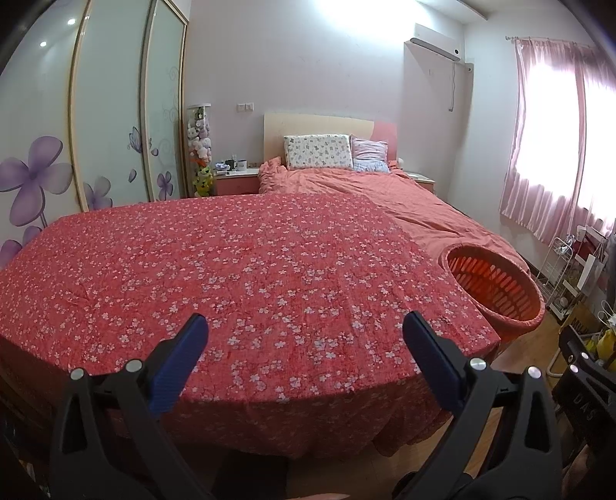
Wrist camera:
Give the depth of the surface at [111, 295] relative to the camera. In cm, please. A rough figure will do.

~26 cm

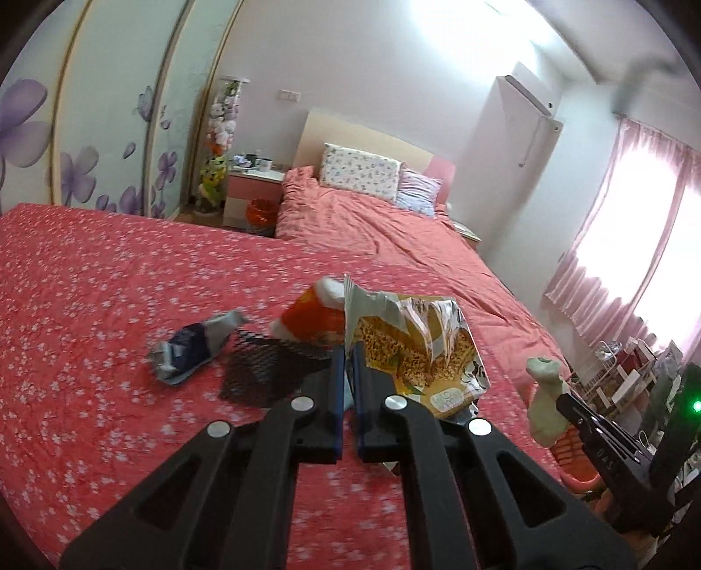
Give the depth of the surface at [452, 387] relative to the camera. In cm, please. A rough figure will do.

~15 cm

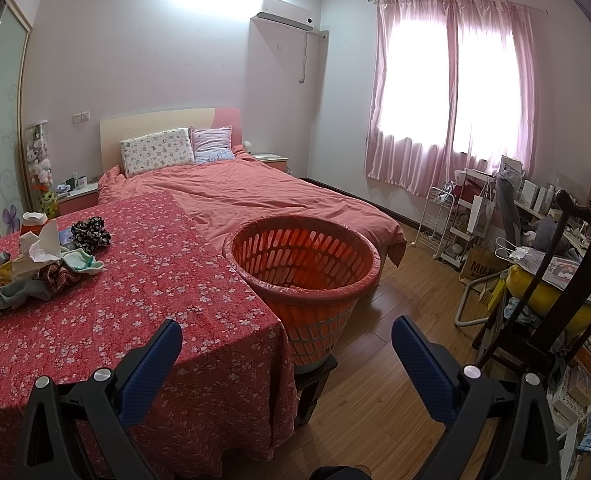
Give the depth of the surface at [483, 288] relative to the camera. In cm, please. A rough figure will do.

~142 cm

